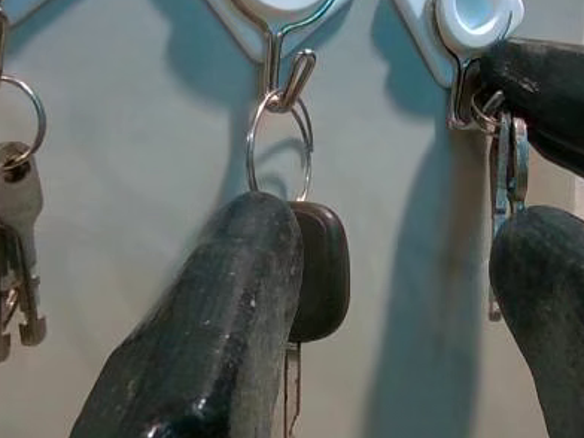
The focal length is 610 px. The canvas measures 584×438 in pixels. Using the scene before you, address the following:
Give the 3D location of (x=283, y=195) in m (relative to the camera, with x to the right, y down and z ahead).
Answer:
(-0.002, -0.006, 0.162)

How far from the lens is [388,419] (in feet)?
0.635

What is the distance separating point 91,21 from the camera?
0.133m

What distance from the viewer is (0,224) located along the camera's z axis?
0.393 ft

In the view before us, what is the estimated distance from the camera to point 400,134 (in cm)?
17.8

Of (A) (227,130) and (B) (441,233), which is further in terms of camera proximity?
(B) (441,233)

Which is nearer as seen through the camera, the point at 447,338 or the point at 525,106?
the point at 525,106

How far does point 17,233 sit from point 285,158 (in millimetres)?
66

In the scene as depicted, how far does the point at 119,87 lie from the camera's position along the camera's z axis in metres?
0.138

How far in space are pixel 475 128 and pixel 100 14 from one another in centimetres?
11.3

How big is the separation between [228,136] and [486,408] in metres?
0.136

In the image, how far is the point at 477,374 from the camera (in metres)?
0.208

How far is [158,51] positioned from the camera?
14.1 cm

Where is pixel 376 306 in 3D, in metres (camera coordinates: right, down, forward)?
(0.026, 0.026, 0.184)

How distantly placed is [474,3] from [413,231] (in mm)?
72

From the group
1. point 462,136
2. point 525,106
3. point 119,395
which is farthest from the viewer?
point 462,136

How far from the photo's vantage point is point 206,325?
67 millimetres

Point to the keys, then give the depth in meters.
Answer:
(510,169), 0.163 meters
